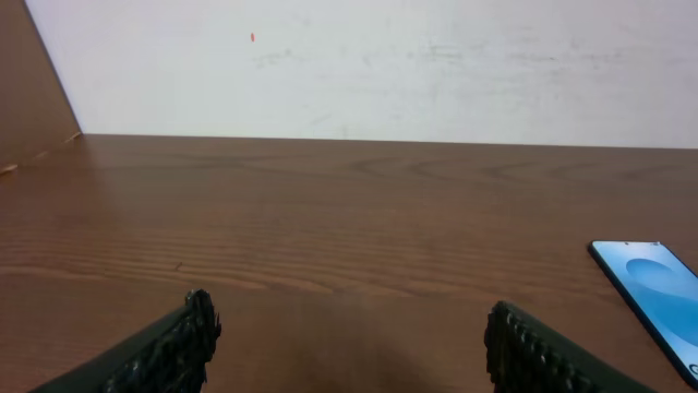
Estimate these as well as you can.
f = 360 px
How far does the camera sit from the surface at (534,367), in cm?
7.4
Is the surface at (314,30) less than 100 centimeters from the camera?
Yes.
the depth at the surface at (24,28), in cm?
55.7
distance camera the surface at (265,138)
Give it in cm.
63.2
i need the depth for the surface at (648,292)
Give it in cm.
30.8
Guess how far the surface at (89,68) is from the lens. Give it in cm.
59.3
